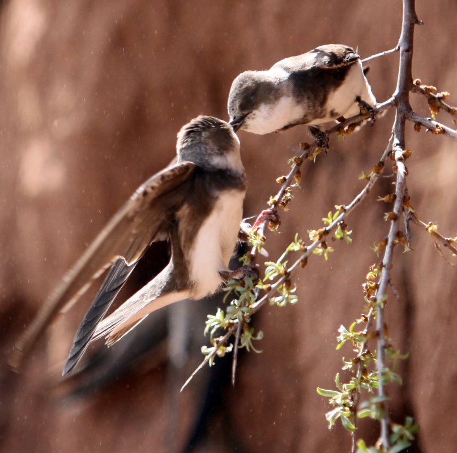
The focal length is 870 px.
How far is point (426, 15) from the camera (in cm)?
53.8
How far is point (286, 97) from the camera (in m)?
0.469
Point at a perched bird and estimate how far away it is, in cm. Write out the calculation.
Pixel: (148, 220)
Endpoints: (17, 365), (239, 143)
Apparent size = sqrt((239 - 17)**2 + (365 - 143)**2) = 314 px
True size ~ 15.4 cm
Distance = focal length * true size / apparent size = 870 * 15.4 / 314 = 42.7 cm
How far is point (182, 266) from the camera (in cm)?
44.7
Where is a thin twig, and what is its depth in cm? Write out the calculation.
Pixel: (383, 288)
Endpoints: (385, 449), (397, 146)
Apparent size = sqrt((397 - 385)**2 + (449 - 146)**2) = 303 px
True size ~ 12.1 cm
Distance = focal length * true size / apparent size = 870 * 12.1 / 303 = 34.7 cm
